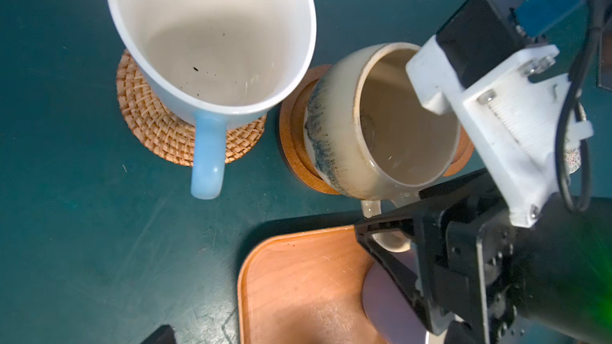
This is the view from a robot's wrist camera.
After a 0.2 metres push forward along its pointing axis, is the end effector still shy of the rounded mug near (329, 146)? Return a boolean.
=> false
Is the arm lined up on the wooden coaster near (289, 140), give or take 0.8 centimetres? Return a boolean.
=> false
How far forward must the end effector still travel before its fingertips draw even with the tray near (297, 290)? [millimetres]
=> 102 millimetres
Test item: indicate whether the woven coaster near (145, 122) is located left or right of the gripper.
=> left
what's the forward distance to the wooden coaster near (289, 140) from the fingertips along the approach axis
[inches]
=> 5.7 inches
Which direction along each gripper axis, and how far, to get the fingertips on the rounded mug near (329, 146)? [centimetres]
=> right by 1.1 centimetres, then up by 2.3 centimetres, then forward by 8.8 centimetres
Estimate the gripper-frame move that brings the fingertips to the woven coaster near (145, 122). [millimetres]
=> left by 116 millimetres, then up by 27 millimetres, then forward by 119 millimetres
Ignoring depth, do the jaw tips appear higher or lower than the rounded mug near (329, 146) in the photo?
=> lower
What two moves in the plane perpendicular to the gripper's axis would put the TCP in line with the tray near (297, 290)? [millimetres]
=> left by 12 millimetres, then down by 110 millimetres
